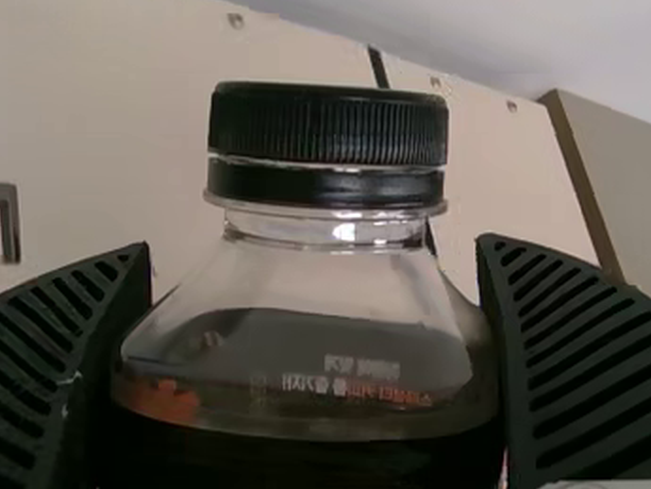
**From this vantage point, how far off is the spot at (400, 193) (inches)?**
4.0 in

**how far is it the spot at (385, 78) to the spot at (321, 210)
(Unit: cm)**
59.1 cm

